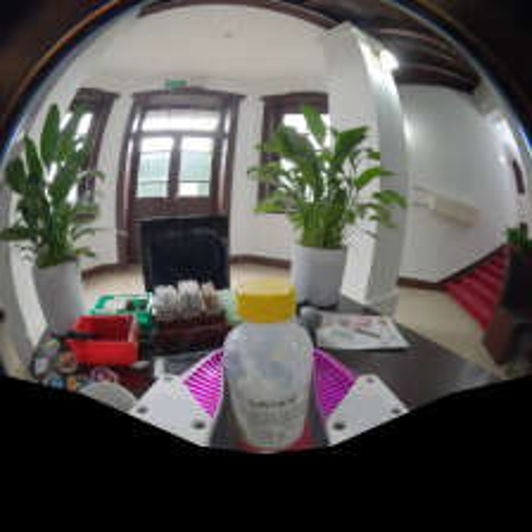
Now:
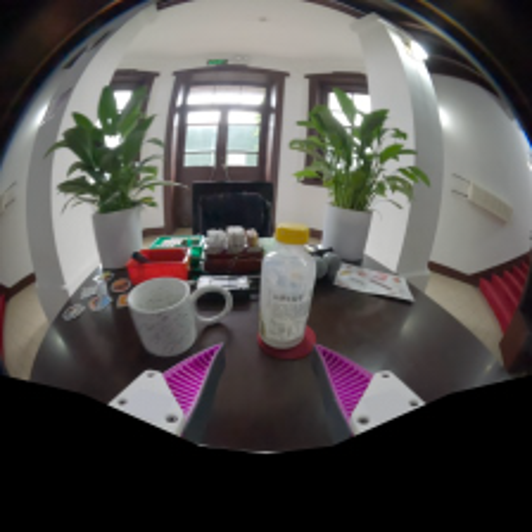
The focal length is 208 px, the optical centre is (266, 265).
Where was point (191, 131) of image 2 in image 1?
[143, 160]
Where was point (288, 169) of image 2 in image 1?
[241, 198]
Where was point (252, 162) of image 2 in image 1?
[205, 191]
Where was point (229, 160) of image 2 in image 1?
[181, 190]
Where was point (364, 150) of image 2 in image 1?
[333, 175]
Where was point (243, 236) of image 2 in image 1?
[199, 296]
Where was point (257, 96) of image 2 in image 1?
[211, 120]
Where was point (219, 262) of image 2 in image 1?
[173, 333]
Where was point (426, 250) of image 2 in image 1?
[394, 271]
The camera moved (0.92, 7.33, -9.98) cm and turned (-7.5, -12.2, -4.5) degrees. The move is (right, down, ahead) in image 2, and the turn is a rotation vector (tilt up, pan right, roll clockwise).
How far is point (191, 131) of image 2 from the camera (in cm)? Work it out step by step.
In image 1: (143, 160)
Lens distortion: too large to triangulate
Depth by eye ≈ 283.4 cm
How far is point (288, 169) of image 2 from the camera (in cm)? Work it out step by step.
In image 1: (241, 198)
Lens distortion: too large to triangulate
Depth by eye ≈ 315.3 cm
